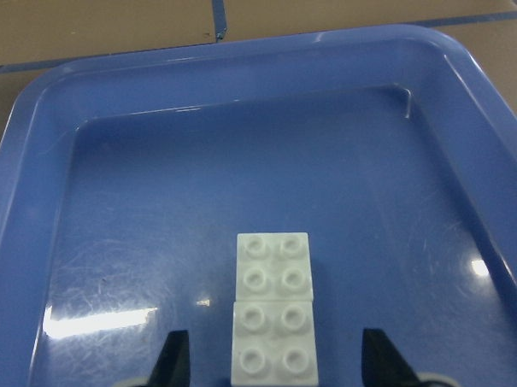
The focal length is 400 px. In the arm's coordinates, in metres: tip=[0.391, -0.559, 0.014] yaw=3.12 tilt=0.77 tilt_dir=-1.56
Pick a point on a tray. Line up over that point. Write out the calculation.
Tray: pixel (367, 140)
Going straight down, the gripper lands at: (274, 348)
Offset right in the picture ~ 0.062 m
Offset up in the picture ~ 0.123 m
Picture right, in the arm's axes = (cos(yaw), sin(yaw)) = (cos(3.12), sin(3.12)) = (-1.000, 0.022)
Picture up, in the arm's axes = (-sin(yaw), cos(yaw)) = (-0.022, -1.000)
Move = offset right * picture right + offset up * picture up = 0.062 * (-1.000, 0.022) + 0.123 * (-0.022, -1.000) = (-0.065, -0.122) m
New position = tip + move = (0.391, -0.559) + (-0.065, -0.122) = (0.326, -0.681) m
Distance to move = sqrt((-0.065)**2 + (-0.122)**2) = 0.138 m
Lined up before moving (within 0.02 m)? 0.138 >= 0.02, so no
